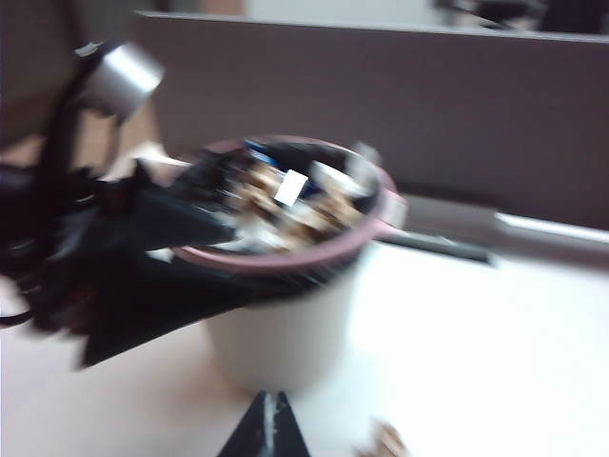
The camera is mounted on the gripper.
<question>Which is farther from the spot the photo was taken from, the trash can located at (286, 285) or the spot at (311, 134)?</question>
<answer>spot at (311, 134)</answer>
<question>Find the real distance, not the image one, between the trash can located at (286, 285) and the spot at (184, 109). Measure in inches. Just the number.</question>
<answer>26.8</answer>
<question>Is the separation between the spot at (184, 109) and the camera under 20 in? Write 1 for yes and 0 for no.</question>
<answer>0</answer>
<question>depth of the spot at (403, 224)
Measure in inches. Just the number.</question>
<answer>32.8</answer>
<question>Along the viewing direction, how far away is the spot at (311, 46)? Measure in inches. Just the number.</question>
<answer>29.7</answer>
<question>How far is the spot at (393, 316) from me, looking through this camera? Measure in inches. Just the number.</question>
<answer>25.5</answer>
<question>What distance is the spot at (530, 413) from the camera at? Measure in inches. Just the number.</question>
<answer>20.5</answer>
